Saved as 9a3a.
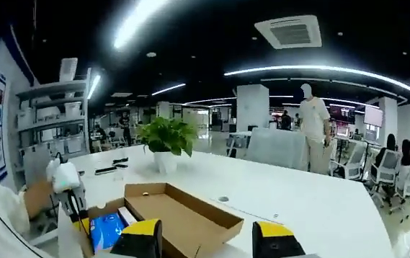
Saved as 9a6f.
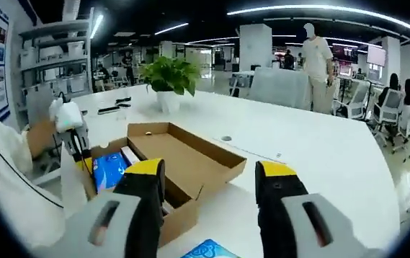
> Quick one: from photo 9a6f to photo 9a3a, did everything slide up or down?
down
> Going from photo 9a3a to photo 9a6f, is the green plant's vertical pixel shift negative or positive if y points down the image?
negative
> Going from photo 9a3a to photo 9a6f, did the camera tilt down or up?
down
